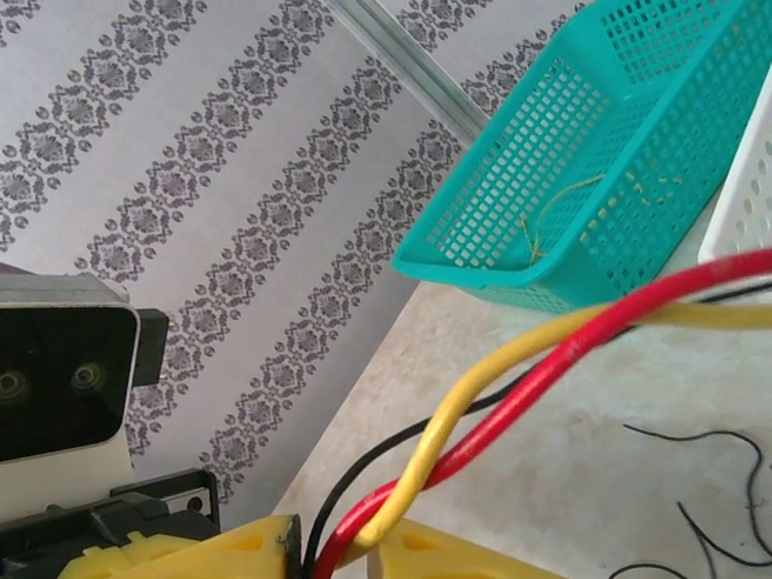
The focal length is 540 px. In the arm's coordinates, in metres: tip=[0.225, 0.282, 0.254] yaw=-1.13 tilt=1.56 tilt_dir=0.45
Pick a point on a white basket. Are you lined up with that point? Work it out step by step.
White basket: pixel (739, 228)
Going straight down, the gripper lands: below the image
Offset right in the image ≈ 0.140 m
Offset up in the image ≈ 0.216 m
Image right, in the arm's axes = (cos(yaw), sin(yaw)) = (cos(-1.13), sin(-1.13)) = (0.427, -0.904)
Image up, in the arm's axes = (-sin(yaw), cos(yaw)) = (0.904, 0.427)
Move = offset right × image right + offset up × image up = 0.140 × (0.427, -0.904) + 0.216 × (0.904, 0.427) = (0.255, -0.034) m
Target = tip + move = (0.225, 0.282) + (0.255, -0.034) = (0.480, 0.248) m
Length of the move = √(0.255² + (-0.034)²) = 0.257 m
Lined up (within 0.02 m)? 0.257 ≥ 0.02, so no
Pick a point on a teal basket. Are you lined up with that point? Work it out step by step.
Teal basket: pixel (623, 157)
Going straight down, the gripper lands: below the image
Offset right in the image ≈ 0.139 m
Offset up in the image ≈ 0.293 m
Image right, in the arm's axes = (cos(yaw), sin(yaw)) = (cos(-1.13), sin(-1.13)) = (0.427, -0.904)
Image up, in the arm's axes = (-sin(yaw), cos(yaw)) = (0.904, 0.427)
Move = offset right × image right + offset up × image up = 0.139 × (0.427, -0.904) + 0.293 × (0.904, 0.427) = (0.324, -0.001) m
Target = tip + move = (0.225, 0.282) + (0.324, -0.001) = (0.549, 0.281) m
Length of the move = √(0.324² + (-0.001)²) = 0.324 m
Lined up (within 0.02 m)? 0.324 ≥ 0.02, so no
